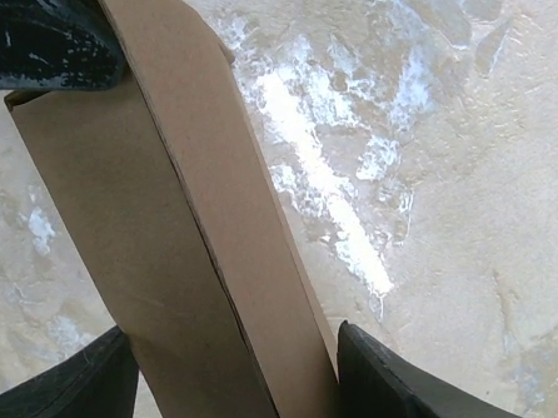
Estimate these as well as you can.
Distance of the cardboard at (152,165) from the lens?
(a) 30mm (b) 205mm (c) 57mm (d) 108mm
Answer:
d
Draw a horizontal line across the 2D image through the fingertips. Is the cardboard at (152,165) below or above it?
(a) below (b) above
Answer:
b
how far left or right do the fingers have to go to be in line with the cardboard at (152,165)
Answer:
left 19mm
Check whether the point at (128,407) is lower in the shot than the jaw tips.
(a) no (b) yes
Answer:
b
